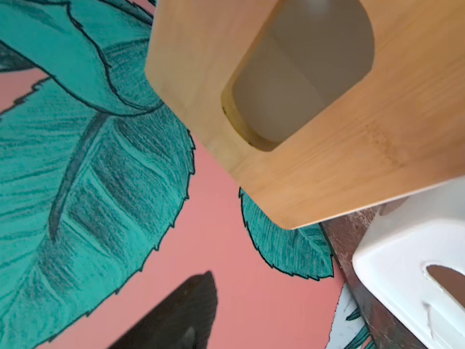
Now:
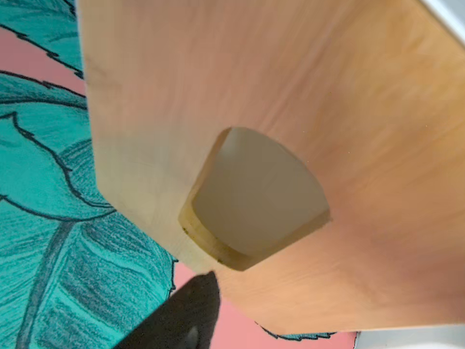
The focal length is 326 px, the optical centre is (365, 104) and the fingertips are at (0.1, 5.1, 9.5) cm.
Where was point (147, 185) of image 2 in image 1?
[199, 59]
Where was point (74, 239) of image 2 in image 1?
[107, 130]
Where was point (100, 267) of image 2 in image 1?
[126, 161]
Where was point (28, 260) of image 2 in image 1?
[67, 138]
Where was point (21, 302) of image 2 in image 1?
[58, 174]
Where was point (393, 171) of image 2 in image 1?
[439, 2]
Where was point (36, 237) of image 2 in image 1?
[75, 120]
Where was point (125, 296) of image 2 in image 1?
[145, 194]
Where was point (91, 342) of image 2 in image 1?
[112, 227]
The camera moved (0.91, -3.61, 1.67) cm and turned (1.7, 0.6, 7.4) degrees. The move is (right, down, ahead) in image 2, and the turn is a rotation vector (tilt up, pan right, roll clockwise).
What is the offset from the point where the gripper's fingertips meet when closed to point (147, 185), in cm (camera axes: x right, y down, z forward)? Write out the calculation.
Match in image 1: (199, 59)
Lens distortion: small, but non-square pixels can throw off triangulation
Depth by eye ≈ 13.2 cm
Right of the camera ≈ -8.8 cm
Down from the camera ≈ 3.1 cm
Offset = (right, down, depth) - fingertips = (-8.8, 3.1, 13.2) - (0.1, 5.1, 9.5) = (-8.9, -2.0, 3.7) cm
Between the fingers? no
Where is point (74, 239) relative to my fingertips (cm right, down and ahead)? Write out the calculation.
Match in image 1: (107, 130)
Lens distortion: small, but non-square pixels can throw off triangulation
Depth by eye ≈ 22.2 cm
Right of the camera ≈ -19.9 cm
Down from the camera ≈ 8.6 cm
Offset = (right, down, depth) - fingertips = (-19.9, 8.6, 22.2) - (0.1, 5.1, 9.5) = (-20.0, 3.5, 12.7) cm
Between the fingers? no
